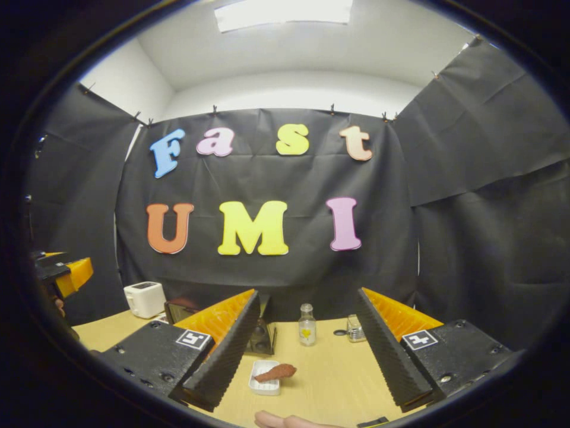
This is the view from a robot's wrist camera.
The distance between the camera and the spot at pixel 352,299 comes out to 85.1 centimetres.
The spot at pixel 363,148 is at a depth of 101.3 centimetres.
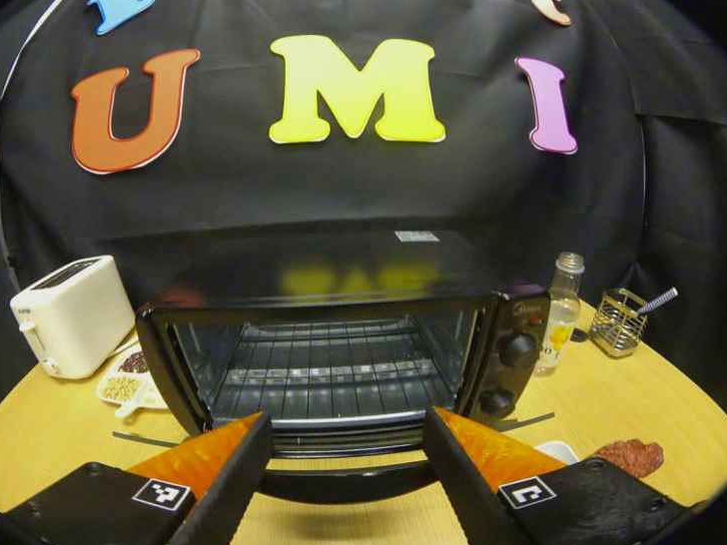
The distance between the camera and the spot at pixel 433,170 comes out to 58.5 centimetres.
The spot at pixel 265,121 is at a depth of 51.3 centimetres.
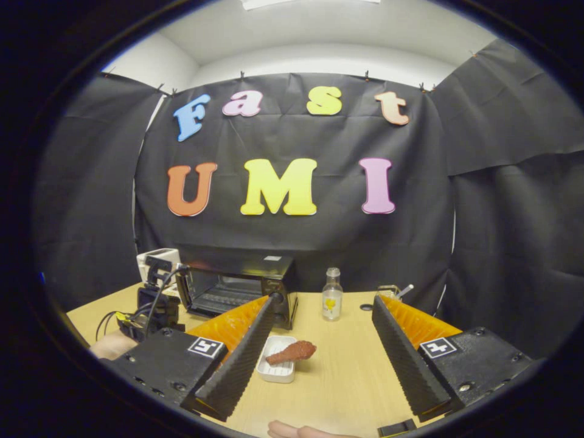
The distance between the camera and the spot at pixel 267,168 comes out to 91.0 centimetres.
The spot at pixel 187,301 is at a depth of 51.7 centimetres.
